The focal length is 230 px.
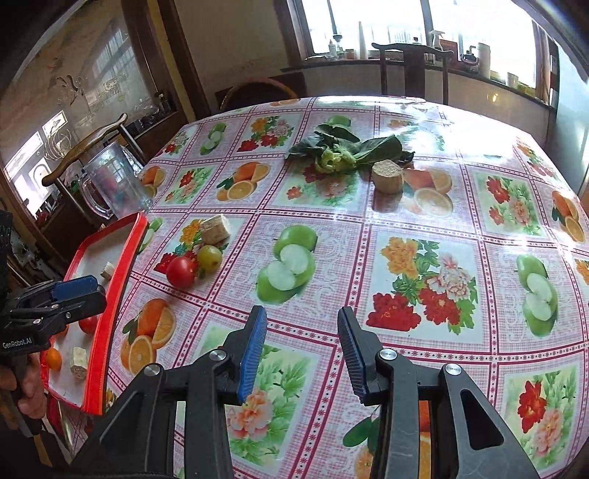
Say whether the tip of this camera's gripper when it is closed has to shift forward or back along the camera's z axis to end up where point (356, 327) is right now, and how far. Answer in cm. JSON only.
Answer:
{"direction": "back", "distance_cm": 3.3}

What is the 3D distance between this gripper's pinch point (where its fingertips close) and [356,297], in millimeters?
60

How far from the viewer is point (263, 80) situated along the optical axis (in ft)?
4.186

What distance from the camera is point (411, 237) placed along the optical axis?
19.5 cm

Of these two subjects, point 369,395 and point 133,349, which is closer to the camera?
point 369,395

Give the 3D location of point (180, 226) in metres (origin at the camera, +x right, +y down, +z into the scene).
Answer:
(-0.165, -0.038, 0.283)

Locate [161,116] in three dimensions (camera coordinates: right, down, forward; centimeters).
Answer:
(-92.0, -91.2, 109.6)

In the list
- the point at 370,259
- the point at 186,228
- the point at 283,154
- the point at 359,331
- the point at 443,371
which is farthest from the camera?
the point at 283,154

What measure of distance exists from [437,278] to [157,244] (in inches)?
13.04

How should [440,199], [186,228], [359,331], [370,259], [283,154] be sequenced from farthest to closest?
[283,154] → [186,228] → [440,199] → [370,259] → [359,331]

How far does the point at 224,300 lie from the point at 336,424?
5.44 inches

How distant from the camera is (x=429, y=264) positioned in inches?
6.82

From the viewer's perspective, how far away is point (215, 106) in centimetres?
150.4

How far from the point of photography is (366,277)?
0.180m

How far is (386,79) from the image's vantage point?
933mm

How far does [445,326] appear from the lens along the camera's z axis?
5.43 inches

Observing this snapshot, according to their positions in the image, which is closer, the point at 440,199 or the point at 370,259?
the point at 370,259

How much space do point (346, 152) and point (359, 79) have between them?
1283 mm

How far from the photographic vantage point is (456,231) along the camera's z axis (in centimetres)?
18.6

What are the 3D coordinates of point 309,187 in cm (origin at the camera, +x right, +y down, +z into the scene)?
(1.1, -8.1, 27.0)

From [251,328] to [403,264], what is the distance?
0.460 ft

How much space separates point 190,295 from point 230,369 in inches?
6.06

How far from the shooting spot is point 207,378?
0.208 feet

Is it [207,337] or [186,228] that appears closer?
[207,337]

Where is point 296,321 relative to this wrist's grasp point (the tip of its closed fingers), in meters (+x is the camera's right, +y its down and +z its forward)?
(-0.004, 0.015, 0.039)

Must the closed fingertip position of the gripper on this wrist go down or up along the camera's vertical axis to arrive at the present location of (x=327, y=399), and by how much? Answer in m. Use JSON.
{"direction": "down", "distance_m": 0.060}

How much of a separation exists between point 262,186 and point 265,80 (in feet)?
5.001
